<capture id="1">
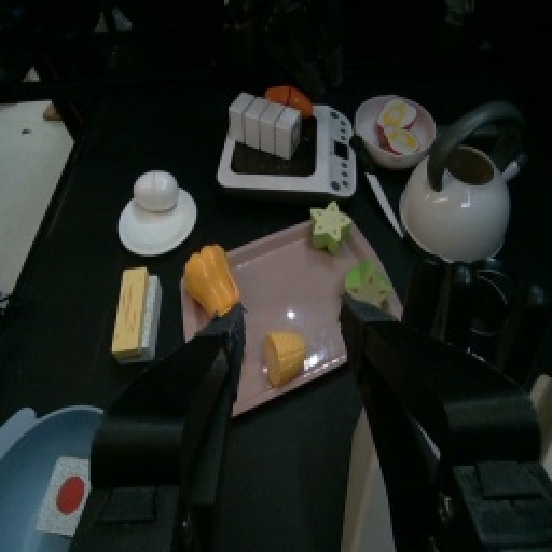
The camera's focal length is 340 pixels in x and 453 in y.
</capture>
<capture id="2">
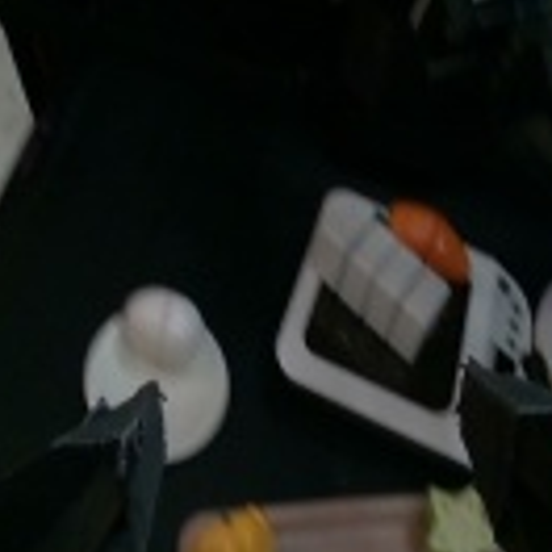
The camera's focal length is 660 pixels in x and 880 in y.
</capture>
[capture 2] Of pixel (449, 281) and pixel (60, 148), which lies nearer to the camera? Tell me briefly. pixel (449, 281)
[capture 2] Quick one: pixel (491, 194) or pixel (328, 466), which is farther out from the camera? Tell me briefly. Pixel (491, 194).
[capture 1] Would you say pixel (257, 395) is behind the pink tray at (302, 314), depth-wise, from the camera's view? no
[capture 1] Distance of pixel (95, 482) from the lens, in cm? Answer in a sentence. The depth is 7.0 centimetres.
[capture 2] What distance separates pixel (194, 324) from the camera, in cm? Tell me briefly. 48.4 centimetres from the camera.
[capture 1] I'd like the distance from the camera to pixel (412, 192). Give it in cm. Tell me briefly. Roughly 40.7 centimetres.
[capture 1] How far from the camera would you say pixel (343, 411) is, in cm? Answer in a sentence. That's 32.2 centimetres.
